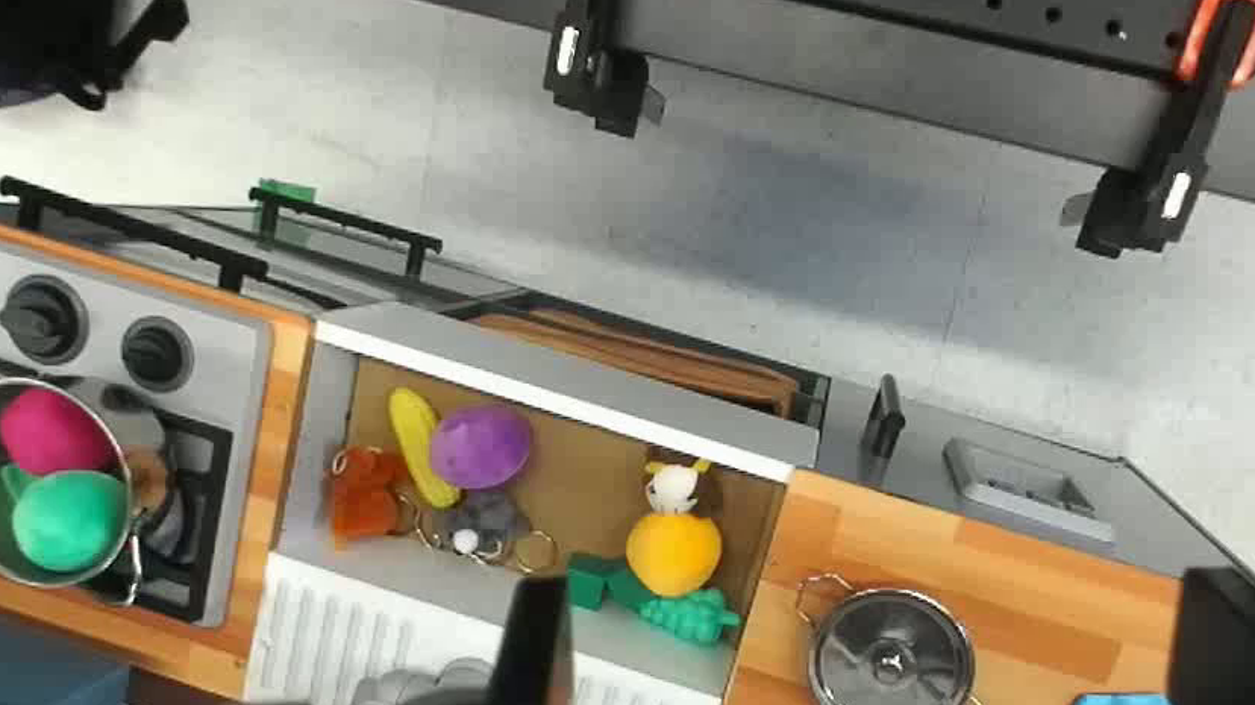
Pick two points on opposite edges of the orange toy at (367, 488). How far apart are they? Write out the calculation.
Actual span ≈ 6.4 cm
Edge pixels: (367, 448), (367, 537)
Span in the image = 537 − 448 = 89 px
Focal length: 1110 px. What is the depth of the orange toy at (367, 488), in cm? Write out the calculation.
Distance = focal length × actual span / span in the image = 1110 × 6.4 / 89 = 79.8 cm
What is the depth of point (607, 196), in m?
1.201
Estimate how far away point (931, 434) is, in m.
0.992
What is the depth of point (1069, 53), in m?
0.483
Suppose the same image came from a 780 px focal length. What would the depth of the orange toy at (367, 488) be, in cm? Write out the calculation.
Distance = focal length × actual span / span in the image = 780 × 6.4 / 89 = 56.1 cm
